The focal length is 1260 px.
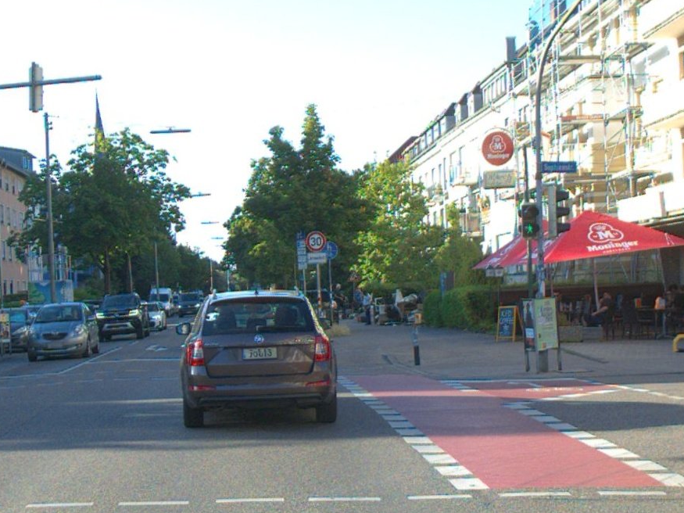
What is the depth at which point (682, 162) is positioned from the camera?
41207 mm

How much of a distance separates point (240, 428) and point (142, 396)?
5.30 meters

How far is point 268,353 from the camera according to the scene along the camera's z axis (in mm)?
12931

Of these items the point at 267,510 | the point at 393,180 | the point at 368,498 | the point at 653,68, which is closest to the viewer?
the point at 267,510

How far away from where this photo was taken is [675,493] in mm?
9144

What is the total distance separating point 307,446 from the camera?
1198cm

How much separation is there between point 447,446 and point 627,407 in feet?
12.3

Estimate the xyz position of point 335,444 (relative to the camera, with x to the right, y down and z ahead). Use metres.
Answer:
(-0.06, 1.73, 12.14)

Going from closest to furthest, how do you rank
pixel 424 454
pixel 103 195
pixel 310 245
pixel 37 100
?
pixel 424 454 < pixel 37 100 < pixel 310 245 < pixel 103 195

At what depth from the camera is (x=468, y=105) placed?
80709 mm

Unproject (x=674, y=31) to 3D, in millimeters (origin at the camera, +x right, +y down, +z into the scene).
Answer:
(10348, -6679, 40278)

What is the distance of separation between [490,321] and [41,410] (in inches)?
865

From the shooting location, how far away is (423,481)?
9.79 m

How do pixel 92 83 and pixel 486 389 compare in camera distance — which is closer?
pixel 486 389

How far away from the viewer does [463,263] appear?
4263cm

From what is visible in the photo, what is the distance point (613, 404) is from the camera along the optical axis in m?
14.9

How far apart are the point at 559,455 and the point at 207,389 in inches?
148

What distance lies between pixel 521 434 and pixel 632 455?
1.74 metres

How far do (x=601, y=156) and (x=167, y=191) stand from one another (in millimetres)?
30955

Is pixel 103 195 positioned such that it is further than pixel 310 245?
Yes

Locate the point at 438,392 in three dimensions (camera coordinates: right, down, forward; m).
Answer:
(1.34, 1.82, 17.77)

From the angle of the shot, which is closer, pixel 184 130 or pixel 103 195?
pixel 184 130

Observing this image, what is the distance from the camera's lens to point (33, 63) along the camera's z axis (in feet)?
79.4
